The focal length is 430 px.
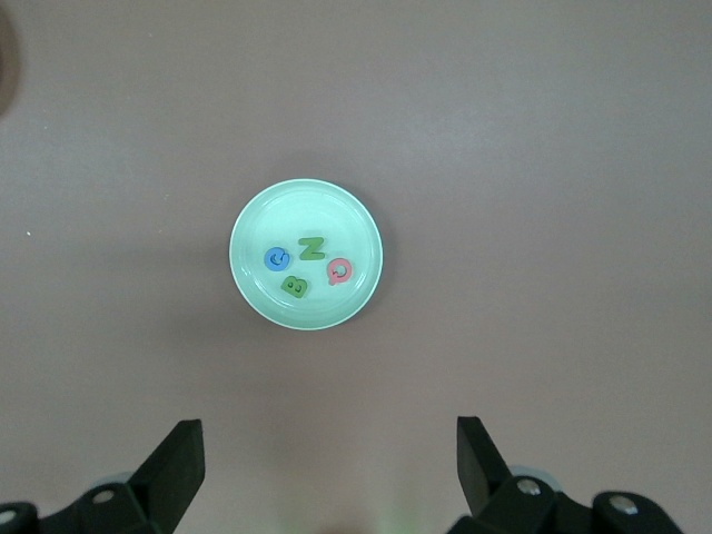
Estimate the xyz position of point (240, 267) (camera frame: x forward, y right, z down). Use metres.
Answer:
(0.569, -0.155, -0.002)

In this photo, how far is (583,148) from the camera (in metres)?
0.544

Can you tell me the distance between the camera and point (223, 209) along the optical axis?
0.571 m

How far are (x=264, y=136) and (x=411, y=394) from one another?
0.407 m

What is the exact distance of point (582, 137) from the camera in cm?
54.1

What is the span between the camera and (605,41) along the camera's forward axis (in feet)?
1.701

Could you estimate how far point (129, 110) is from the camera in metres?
0.548

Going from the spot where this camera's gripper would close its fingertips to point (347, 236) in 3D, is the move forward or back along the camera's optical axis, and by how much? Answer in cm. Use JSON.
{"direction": "forward", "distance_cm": 40.7}

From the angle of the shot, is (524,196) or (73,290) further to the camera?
(73,290)

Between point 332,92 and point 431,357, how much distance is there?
37.7 cm

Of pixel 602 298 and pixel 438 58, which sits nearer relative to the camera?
pixel 438 58

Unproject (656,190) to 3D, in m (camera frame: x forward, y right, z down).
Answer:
(0.551, 0.386, -0.101)

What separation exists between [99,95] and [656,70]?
2.288ft

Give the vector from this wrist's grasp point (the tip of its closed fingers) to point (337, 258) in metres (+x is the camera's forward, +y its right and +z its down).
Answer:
(0.412, -0.017, -0.073)

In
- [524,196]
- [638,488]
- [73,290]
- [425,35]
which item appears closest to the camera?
[425,35]

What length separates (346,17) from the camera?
520mm

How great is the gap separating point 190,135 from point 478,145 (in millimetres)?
370

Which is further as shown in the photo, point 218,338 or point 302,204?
point 218,338

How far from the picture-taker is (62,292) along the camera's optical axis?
59.9cm

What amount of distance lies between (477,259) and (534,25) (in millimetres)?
294

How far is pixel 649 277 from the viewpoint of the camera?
574 millimetres

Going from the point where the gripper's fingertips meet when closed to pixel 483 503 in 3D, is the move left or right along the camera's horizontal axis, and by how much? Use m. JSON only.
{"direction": "right", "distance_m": 0.045}

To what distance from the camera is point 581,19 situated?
1.687 feet

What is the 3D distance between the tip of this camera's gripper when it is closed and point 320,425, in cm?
49.9

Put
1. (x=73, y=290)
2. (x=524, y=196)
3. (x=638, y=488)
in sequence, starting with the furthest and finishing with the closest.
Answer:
(x=638, y=488), (x=73, y=290), (x=524, y=196)

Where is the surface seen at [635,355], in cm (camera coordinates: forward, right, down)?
(59.7, 38.8, 12.1)

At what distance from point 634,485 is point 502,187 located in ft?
1.619
